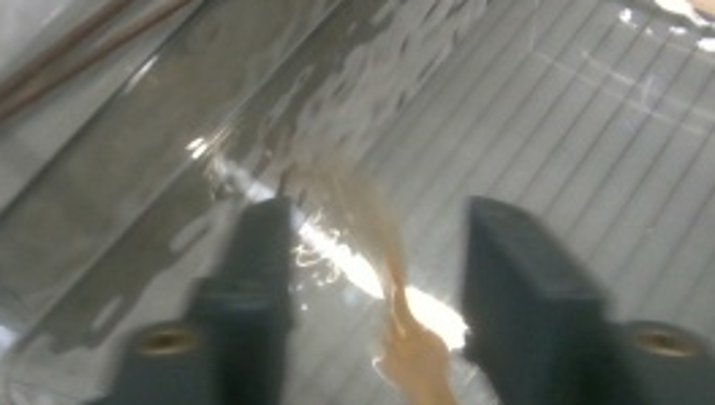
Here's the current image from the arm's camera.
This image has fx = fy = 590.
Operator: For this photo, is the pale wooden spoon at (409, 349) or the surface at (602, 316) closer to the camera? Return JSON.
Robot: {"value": "surface at (602, 316)"}
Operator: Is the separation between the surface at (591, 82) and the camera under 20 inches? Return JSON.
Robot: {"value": true}
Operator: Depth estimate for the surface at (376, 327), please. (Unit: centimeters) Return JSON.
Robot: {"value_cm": 20.2}
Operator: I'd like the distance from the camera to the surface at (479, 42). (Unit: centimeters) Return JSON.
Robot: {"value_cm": 25.0}
